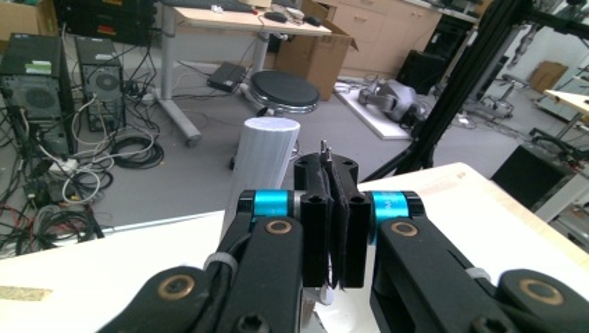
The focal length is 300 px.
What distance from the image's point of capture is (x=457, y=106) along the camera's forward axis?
4.388 feet

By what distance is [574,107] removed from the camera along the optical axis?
1.669m

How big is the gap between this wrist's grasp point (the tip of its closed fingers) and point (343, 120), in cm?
222.1

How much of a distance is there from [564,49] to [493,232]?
538.4cm

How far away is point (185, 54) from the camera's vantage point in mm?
1622

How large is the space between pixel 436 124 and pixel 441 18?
2.365m

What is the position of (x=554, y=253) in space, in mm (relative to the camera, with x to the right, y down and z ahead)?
(481, 161, 553)

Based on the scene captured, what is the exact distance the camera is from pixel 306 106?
1.244m

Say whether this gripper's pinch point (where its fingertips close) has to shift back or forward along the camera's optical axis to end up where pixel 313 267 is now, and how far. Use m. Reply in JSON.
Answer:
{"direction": "back", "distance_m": 0.029}

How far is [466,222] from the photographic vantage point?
54.9cm

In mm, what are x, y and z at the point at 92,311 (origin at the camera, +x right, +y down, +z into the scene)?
(-190, 137, 281)

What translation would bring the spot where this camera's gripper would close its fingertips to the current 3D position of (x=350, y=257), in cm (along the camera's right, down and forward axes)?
(0.6, 1.8, -2.9)

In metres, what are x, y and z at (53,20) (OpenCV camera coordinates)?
(-1.553, -0.944, 1.928)

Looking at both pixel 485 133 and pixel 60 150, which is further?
pixel 485 133

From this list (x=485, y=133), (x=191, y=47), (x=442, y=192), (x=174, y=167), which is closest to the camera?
(x=442, y=192)

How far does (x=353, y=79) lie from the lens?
9.904 feet

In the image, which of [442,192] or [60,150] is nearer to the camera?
[442,192]

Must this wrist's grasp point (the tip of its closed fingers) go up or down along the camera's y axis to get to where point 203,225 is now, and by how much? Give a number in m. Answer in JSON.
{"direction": "down", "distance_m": 0.072}

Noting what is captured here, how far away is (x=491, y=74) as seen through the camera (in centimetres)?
336.6

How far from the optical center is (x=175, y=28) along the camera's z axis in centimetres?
144.9

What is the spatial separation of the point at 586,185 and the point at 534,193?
0.253m

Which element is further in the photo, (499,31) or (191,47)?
(191,47)

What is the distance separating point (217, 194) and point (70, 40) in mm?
1679

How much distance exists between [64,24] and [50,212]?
1746mm

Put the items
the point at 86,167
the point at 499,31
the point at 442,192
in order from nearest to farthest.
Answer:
the point at 442,192, the point at 499,31, the point at 86,167

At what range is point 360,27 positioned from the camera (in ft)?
9.081

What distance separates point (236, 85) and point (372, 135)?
3.448ft
